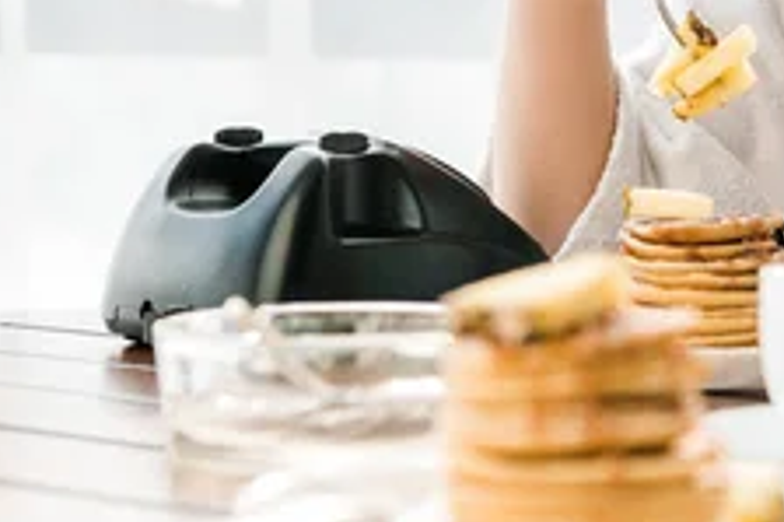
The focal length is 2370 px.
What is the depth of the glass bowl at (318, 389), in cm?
84.1
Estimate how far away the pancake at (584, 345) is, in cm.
65.7
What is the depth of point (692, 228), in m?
1.148
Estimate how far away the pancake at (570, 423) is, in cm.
65.2
